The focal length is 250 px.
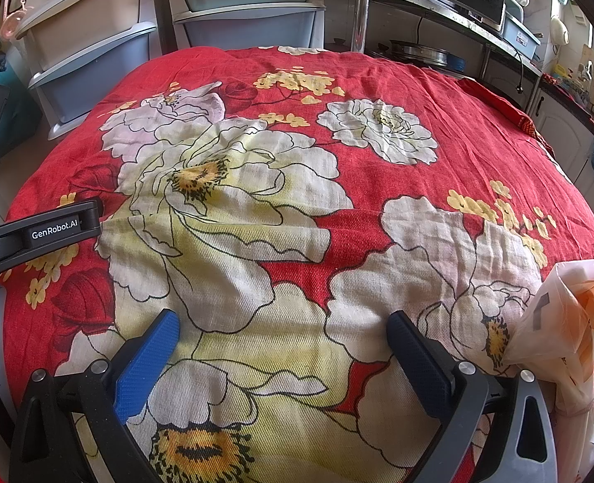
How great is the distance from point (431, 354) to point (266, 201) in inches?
4.18

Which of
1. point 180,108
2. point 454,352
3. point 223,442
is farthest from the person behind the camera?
point 180,108

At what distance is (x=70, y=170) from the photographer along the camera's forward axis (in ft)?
0.491

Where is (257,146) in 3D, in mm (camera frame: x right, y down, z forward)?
(-27, -66, 166)

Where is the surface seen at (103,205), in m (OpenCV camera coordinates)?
(-0.128, -0.024, 0.131)

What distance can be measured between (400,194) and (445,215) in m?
0.031

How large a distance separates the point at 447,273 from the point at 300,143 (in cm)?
12.7

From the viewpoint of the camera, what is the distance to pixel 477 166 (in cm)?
18.4

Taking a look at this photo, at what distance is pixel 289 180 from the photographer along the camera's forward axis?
145 mm

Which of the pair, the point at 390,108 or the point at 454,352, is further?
the point at 390,108

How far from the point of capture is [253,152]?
0.160m

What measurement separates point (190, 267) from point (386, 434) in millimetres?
115

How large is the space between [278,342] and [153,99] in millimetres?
286

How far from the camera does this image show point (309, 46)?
492 mm

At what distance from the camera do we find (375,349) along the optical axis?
0.326ft

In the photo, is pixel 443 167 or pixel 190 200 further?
pixel 443 167

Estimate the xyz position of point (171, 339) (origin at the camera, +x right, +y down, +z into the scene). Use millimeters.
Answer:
(-52, 41, 91)

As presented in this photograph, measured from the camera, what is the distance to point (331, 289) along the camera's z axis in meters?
0.110

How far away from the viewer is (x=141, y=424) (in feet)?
0.227

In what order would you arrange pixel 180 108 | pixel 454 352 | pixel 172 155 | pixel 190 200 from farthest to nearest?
pixel 180 108 → pixel 172 155 → pixel 190 200 → pixel 454 352

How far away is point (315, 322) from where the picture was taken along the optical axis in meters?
0.102

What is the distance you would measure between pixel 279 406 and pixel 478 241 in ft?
0.460
